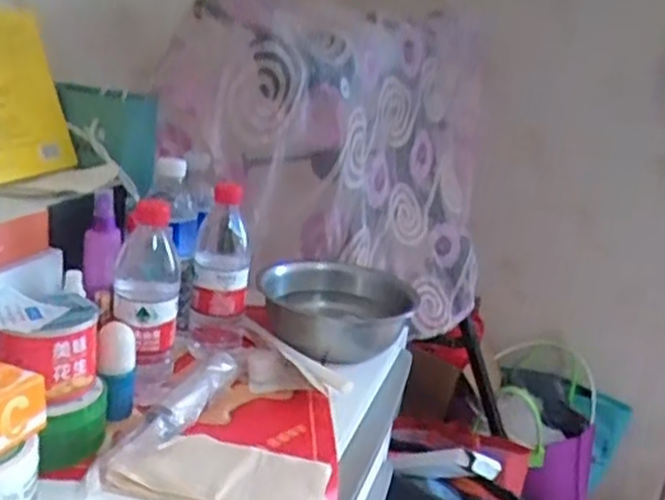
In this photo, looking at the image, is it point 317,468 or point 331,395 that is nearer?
point 317,468

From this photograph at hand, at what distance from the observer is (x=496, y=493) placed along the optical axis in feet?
4.17

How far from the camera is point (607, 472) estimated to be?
1.76 metres

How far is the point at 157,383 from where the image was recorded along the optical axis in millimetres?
751

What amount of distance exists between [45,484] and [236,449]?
165 mm

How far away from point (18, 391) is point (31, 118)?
1.201ft

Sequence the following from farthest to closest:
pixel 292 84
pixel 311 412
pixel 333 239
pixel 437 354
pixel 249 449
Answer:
pixel 437 354, pixel 333 239, pixel 292 84, pixel 311 412, pixel 249 449

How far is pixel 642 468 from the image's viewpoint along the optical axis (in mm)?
1780

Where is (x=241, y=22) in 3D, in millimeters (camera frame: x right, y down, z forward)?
(-106, -265, 835)

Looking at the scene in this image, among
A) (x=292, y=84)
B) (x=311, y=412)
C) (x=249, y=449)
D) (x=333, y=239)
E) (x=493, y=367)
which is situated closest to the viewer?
(x=249, y=449)

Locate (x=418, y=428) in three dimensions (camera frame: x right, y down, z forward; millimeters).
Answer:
(188, 389, 1565)

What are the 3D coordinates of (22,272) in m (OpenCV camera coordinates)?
(-0.281, 0.021, 0.652)

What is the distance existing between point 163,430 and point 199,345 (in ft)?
0.70

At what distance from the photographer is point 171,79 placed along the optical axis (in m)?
0.97

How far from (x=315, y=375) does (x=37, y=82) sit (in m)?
0.44

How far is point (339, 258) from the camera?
1.00m

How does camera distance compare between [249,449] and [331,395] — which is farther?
[331,395]

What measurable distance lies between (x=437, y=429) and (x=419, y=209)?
604mm

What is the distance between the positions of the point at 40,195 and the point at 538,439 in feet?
4.31

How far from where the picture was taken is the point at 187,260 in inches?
31.72

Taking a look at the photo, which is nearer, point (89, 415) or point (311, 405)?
point (89, 415)

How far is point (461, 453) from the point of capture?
1.18m

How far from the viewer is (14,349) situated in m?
0.59
